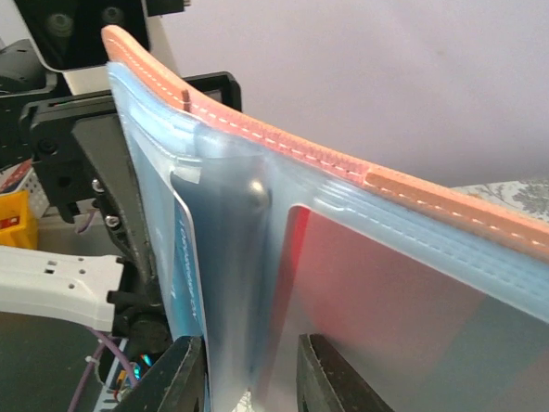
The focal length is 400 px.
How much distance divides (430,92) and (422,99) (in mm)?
14

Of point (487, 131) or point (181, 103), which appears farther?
point (487, 131)

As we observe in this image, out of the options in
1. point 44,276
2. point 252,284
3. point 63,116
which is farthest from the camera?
point 44,276

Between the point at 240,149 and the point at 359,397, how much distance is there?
47 mm

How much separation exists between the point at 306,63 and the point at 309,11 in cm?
6.5

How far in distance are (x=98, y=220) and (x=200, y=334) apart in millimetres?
698

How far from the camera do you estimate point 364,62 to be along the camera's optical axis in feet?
1.76

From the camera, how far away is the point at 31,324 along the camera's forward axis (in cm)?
56.4

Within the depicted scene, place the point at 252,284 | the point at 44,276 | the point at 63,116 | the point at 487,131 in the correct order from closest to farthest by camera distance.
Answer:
1. the point at 252,284
2. the point at 63,116
3. the point at 44,276
4. the point at 487,131

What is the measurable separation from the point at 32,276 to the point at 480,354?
390 millimetres

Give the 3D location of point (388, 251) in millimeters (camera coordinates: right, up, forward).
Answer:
(18, -7, 67)

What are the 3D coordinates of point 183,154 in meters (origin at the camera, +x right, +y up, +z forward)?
(-0.019, 0.011, 0.081)

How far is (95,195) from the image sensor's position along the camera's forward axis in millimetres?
177

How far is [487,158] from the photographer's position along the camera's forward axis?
0.62 m

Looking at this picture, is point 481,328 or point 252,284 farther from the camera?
point 252,284

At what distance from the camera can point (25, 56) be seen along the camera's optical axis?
24.9cm

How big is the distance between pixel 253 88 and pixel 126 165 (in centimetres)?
44.7

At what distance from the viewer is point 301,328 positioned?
0.296 feet

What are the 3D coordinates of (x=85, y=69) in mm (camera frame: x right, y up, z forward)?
(-83, 60, 169)

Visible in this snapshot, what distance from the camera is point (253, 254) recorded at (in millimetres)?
85

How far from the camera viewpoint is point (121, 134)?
157 mm

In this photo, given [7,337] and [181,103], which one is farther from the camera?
[7,337]

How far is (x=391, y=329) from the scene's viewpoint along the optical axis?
0.07m
